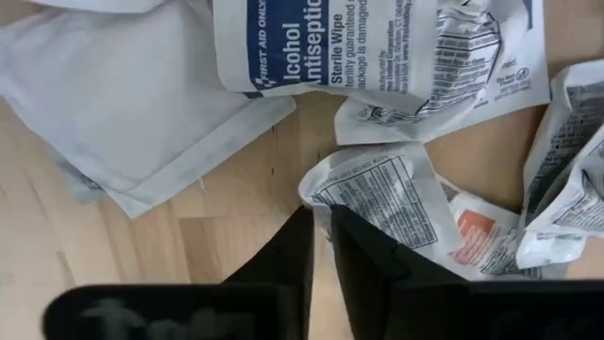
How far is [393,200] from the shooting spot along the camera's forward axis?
9.8cm

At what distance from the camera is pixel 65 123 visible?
7.9 centimetres

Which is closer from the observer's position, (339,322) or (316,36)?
(316,36)

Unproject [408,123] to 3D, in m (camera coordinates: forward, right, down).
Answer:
(0.084, 0.030, -0.012)

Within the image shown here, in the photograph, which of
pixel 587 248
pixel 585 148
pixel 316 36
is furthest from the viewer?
pixel 587 248

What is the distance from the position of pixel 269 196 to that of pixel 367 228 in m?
0.034

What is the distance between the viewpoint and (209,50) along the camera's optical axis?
0.247 feet

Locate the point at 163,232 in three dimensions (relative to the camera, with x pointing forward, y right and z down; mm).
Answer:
(101, -45, 21)

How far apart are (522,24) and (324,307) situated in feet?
0.367

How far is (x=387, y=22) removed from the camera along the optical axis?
0.222ft

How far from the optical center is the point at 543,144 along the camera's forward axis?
94mm

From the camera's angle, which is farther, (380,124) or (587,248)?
(587,248)

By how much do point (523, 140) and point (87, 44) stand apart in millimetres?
126

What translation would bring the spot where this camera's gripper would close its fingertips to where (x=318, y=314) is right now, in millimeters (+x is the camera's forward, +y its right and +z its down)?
(14, -3, 41)

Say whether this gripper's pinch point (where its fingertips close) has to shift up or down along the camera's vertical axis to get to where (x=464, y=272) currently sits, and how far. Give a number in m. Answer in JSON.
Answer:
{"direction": "down", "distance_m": 0.020}

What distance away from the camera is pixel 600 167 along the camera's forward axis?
94 millimetres

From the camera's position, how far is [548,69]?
8.8 centimetres

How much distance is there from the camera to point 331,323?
125 millimetres

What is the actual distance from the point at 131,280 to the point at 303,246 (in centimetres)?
7.5

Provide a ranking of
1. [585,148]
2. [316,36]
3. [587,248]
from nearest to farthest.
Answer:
[316,36], [585,148], [587,248]

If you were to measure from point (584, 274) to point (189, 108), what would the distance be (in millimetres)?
157

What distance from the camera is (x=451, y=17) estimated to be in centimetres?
7.1

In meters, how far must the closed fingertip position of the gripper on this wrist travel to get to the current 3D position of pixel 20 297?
0.116

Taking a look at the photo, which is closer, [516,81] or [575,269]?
[516,81]

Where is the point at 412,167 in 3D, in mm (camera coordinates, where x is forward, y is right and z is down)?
(93, 34, 0)

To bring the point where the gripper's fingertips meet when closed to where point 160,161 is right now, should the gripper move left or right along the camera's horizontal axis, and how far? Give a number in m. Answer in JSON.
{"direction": "left", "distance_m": 0.050}
